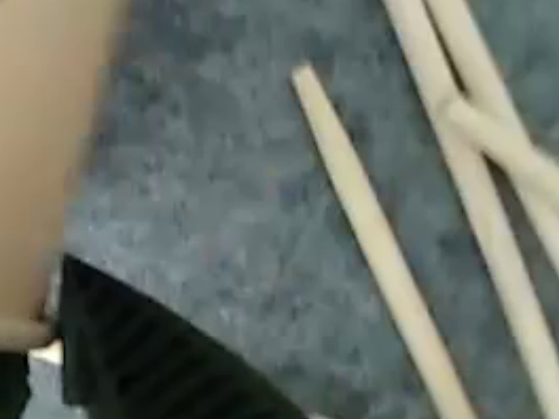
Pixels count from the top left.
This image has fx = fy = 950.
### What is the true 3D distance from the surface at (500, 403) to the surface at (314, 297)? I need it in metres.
0.037 metres

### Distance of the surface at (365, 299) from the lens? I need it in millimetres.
163 millimetres

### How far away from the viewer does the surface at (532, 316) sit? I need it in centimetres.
16.7 centimetres

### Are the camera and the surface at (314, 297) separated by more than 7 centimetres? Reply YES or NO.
YES

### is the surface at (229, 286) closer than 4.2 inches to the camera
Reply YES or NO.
NO

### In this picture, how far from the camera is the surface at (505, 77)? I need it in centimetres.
15.7 centimetres

